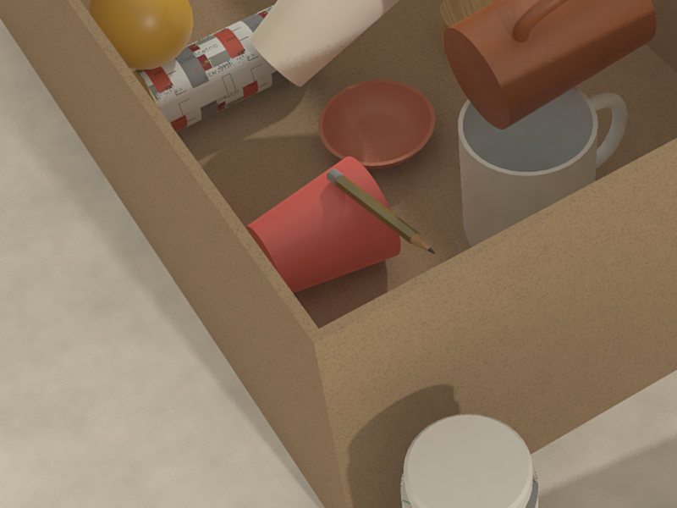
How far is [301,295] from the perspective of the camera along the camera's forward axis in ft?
3.32

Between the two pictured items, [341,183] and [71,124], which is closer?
[341,183]

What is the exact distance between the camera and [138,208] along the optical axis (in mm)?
1027

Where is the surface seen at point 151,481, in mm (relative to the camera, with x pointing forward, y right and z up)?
(938, -117, -141)

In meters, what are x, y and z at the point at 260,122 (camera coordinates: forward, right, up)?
(1.114, -0.058, 0.097)

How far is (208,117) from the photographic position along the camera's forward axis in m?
1.12

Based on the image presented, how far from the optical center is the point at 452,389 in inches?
32.21

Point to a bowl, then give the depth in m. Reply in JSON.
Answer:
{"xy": [377, 123], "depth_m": 1.096}

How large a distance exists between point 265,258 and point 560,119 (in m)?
0.32

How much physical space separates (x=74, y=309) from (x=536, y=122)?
1.106ft

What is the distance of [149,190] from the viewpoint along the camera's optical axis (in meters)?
0.95

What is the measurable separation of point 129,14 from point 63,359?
0.24m

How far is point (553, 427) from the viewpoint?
35.99 inches

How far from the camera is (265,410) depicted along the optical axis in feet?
3.09

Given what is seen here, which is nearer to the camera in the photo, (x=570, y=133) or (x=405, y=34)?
(x=570, y=133)

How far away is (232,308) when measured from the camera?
0.88 m

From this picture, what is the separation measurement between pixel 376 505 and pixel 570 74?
0.945ft
